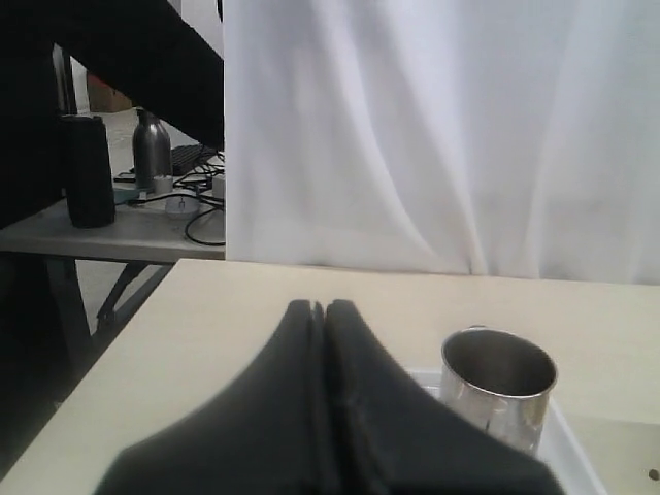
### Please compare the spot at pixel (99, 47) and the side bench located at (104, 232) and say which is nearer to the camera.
It looks like the spot at pixel (99, 47) is nearer.

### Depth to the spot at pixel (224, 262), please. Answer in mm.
It's roughly 725 mm from the lens.

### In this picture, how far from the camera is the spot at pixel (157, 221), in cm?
The depth is 89.3 cm.

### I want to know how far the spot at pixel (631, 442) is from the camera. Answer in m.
0.424 m from the camera.

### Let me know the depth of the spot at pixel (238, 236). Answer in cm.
Somewhere near 70.7 cm.

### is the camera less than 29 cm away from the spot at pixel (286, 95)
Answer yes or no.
No.

